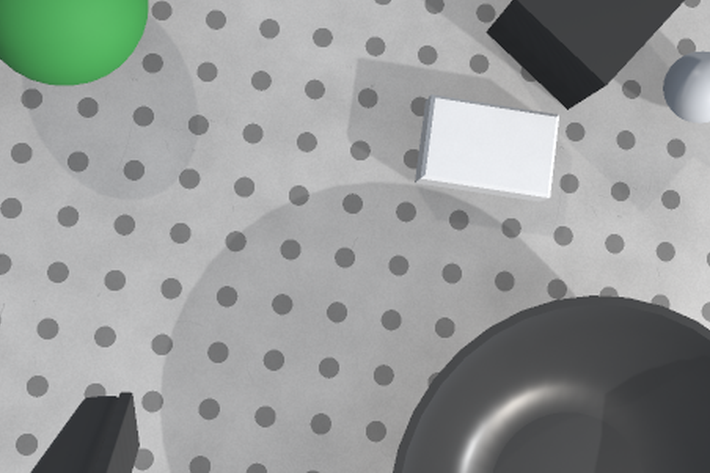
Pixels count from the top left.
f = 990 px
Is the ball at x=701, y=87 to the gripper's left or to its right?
right
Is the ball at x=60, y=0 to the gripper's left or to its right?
left
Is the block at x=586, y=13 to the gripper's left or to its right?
right
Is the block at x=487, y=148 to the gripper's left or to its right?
right
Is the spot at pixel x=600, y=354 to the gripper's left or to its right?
right
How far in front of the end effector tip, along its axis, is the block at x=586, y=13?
8.4 in
